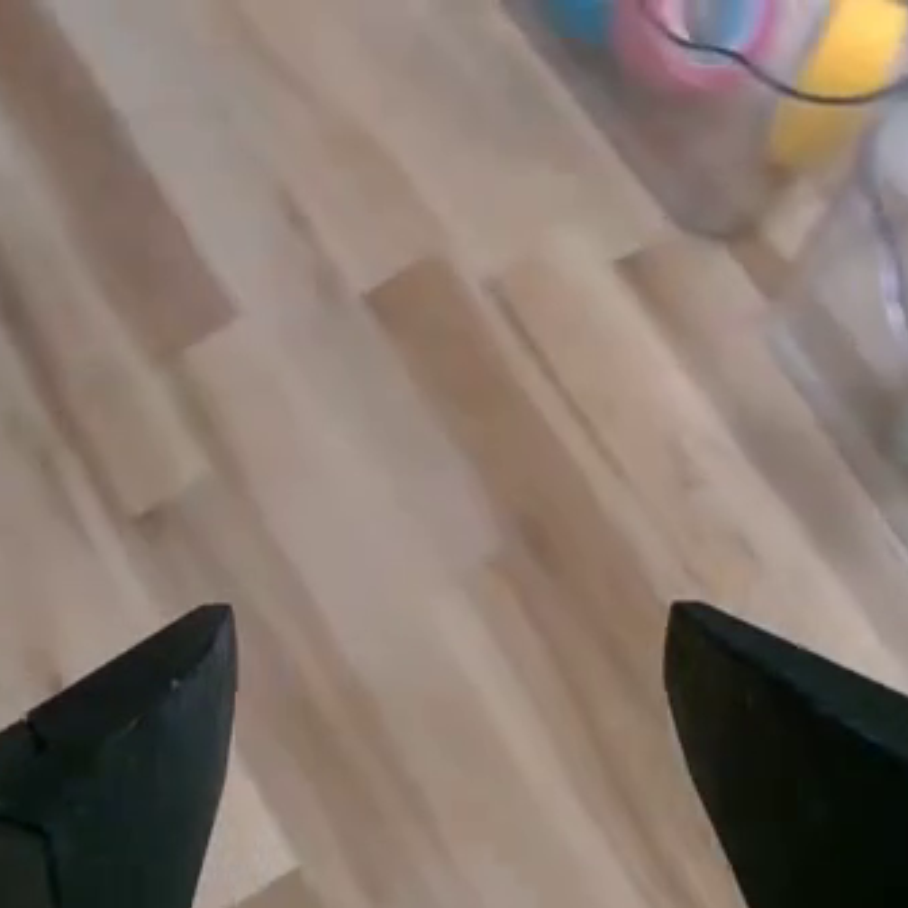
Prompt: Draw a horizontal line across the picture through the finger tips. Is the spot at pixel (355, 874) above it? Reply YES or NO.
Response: NO

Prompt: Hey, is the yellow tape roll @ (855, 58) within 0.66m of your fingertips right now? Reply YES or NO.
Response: YES

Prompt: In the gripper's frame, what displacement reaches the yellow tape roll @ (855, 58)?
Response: 0.152m to the right, 0.088m up, 0.235m forward

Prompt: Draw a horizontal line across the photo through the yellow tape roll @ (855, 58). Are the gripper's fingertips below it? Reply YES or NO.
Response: YES

